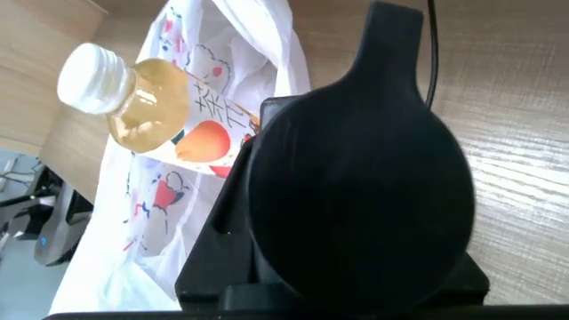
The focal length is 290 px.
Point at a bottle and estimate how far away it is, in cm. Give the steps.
Location: (174, 123)
Endpoints: (130, 149), (177, 68)
Size in pixels = sqrt((177 - 130)**2 + (149 - 68)**2) = 94 px
Actual size ~ 6.5 cm
Depth = focal length * actual size / size in pixels = 290 * 6.5 / 94 = 20.1 cm
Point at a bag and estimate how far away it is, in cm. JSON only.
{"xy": [164, 204], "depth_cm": 34.3}
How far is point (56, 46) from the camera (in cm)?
53.8
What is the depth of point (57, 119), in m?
0.556
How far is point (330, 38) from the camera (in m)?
0.307
